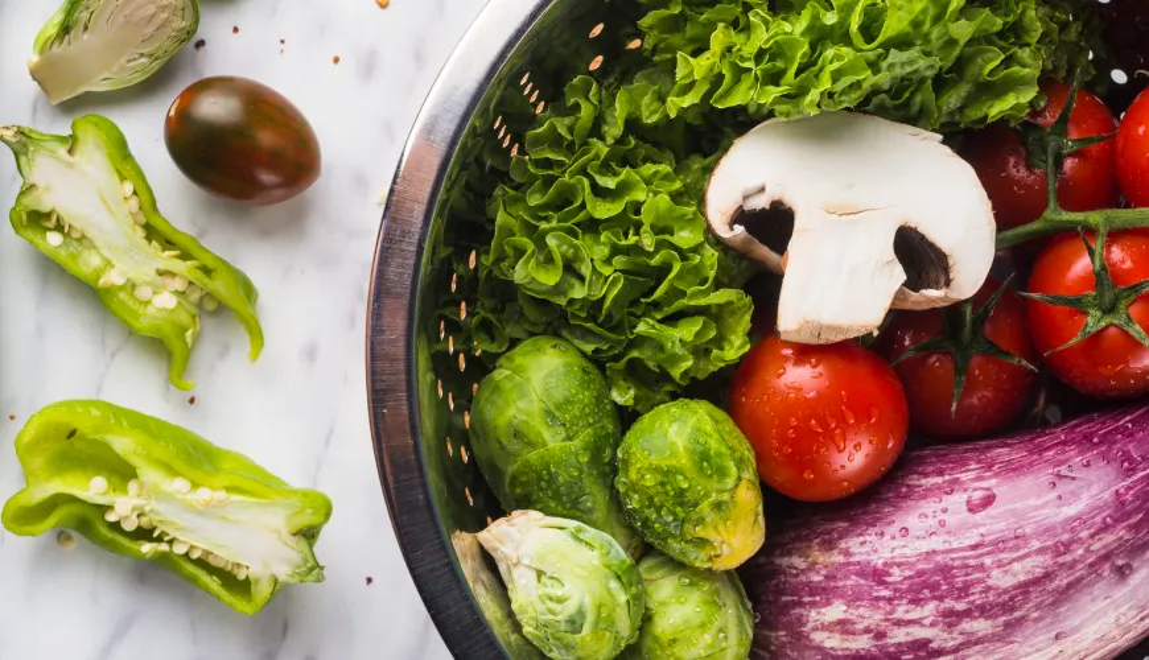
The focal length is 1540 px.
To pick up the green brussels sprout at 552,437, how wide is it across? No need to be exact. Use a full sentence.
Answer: The width of the green brussels sprout at 552,437 is 0.03 meters.
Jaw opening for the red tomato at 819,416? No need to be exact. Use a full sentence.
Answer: For the red tomato at 819,416, the width is 0.04 meters.
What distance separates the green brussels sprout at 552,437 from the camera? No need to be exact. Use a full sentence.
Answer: In camera coordinates, the green brussels sprout at 552,437 has a depth of 0.36 meters.
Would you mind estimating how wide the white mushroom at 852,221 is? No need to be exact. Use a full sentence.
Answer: From the image, the width of the white mushroom at 852,221 is estimated at 0.07 meters.
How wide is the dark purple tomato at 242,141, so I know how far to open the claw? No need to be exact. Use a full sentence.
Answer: The dark purple tomato at 242,141 is roughly 0.03 meters across.
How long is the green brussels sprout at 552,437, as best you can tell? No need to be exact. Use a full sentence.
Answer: At full length, the green brussels sprout at 552,437 measures close to 0.06 meters.
